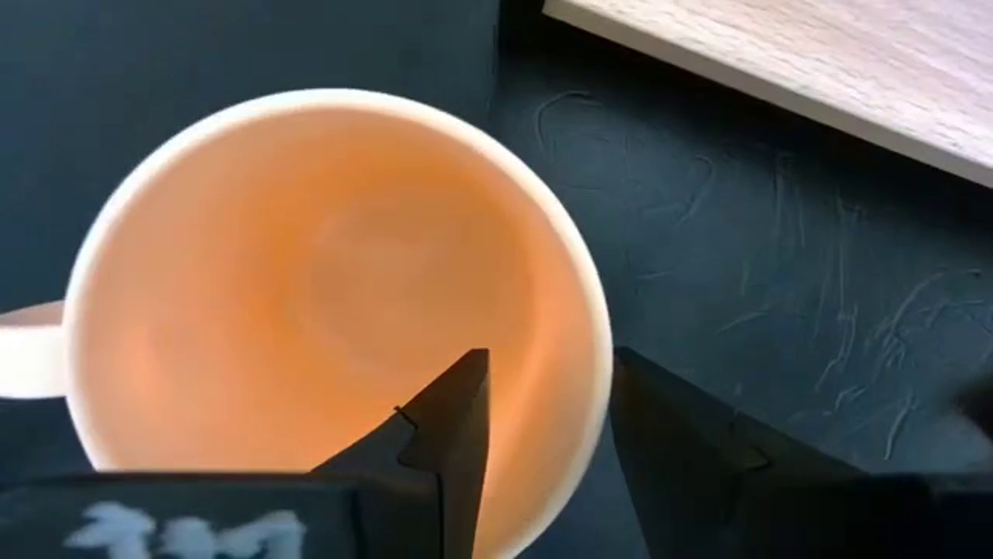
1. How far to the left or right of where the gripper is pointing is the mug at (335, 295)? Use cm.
Something like 5.5 cm left.
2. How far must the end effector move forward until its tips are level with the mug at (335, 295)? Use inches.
1.2 in along the approach axis.
